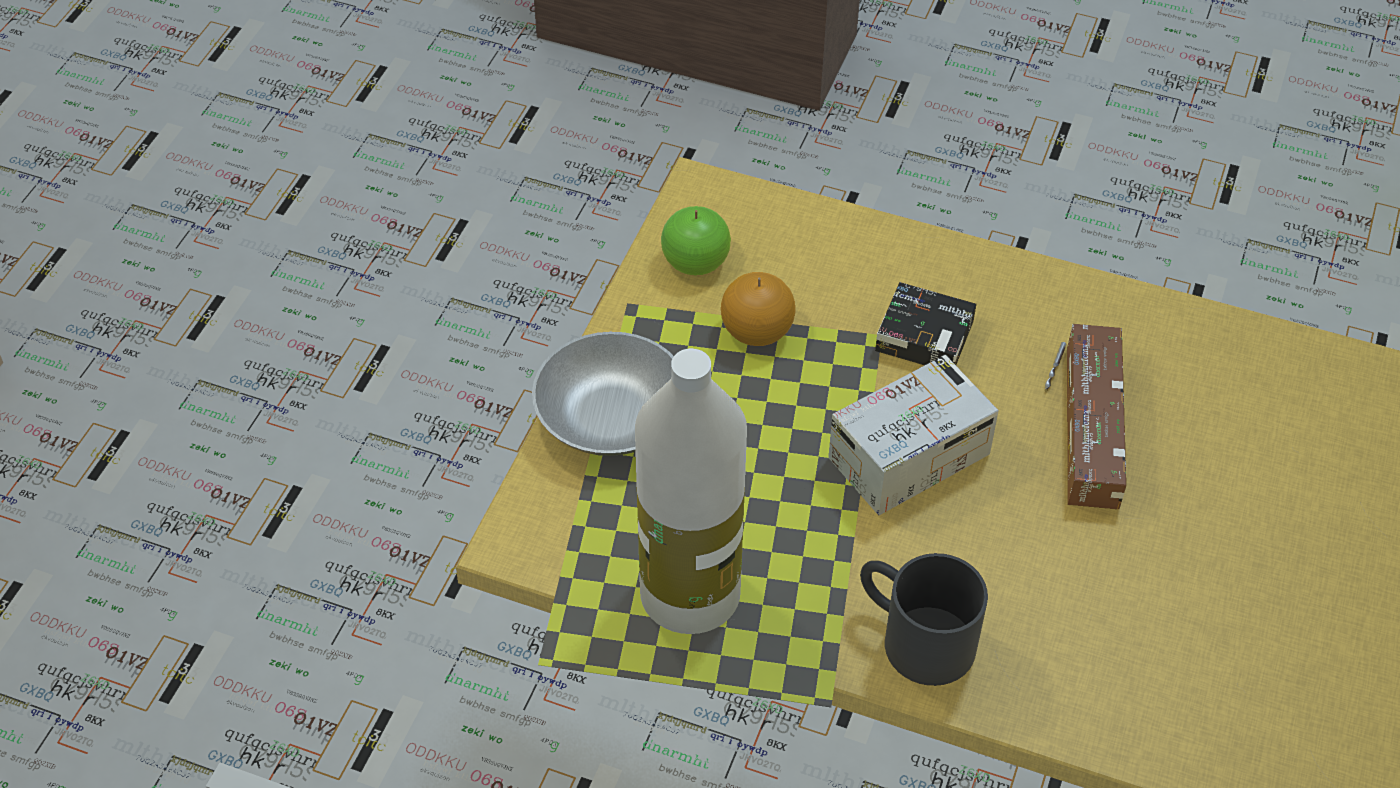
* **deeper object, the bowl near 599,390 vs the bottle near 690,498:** The bowl.
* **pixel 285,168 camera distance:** 3.2 metres.
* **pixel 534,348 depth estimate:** 3.0 metres.
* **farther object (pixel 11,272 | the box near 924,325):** Pixel 11,272.
